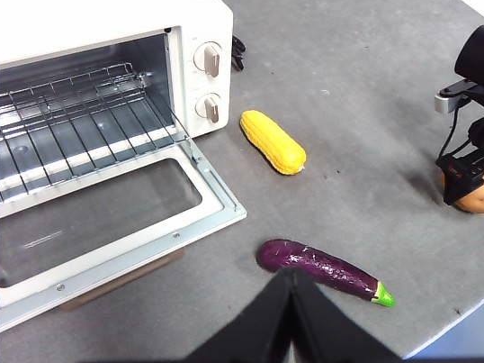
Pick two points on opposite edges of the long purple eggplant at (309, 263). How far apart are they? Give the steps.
Real size ≈ 15.7 cm
Edges: (258, 248), (384, 287)
Size in the image = √((384 − 258)² + (287 − 248)²) = 132 px
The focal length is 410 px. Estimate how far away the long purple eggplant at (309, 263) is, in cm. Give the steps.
Depth = focal length × real size ÷ size in the image = 410 × 15.7 ÷ 132 = 48.8 cm
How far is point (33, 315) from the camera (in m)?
0.388
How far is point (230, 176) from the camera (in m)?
0.577
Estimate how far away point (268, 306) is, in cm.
10.1
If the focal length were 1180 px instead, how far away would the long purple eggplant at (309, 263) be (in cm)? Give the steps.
Depth = focal length × real size ÷ size in the image = 1180 × 15.7 ÷ 132 = 140.3 cm
